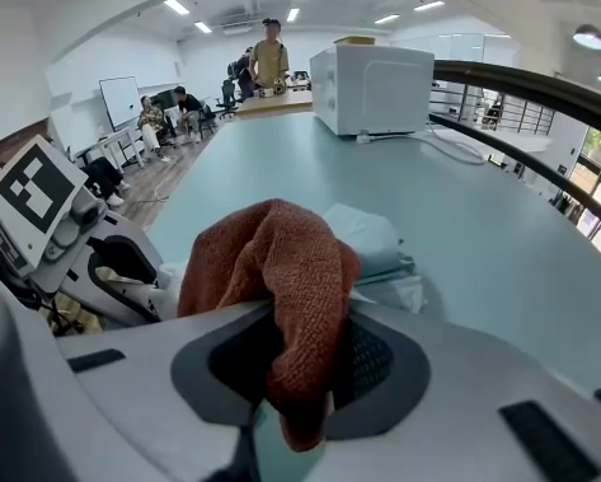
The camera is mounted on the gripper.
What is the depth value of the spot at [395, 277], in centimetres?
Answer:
approximately 12.0 centimetres
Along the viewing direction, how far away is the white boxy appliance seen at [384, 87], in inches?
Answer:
approximately 14.9 inches
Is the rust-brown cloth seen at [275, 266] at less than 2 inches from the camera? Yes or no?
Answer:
no
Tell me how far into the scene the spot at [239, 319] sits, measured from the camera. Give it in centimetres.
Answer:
approximately 8.3 centimetres
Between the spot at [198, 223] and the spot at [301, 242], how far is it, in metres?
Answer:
approximately 0.267 metres
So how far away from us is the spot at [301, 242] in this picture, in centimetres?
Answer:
approximately 9.2 centimetres
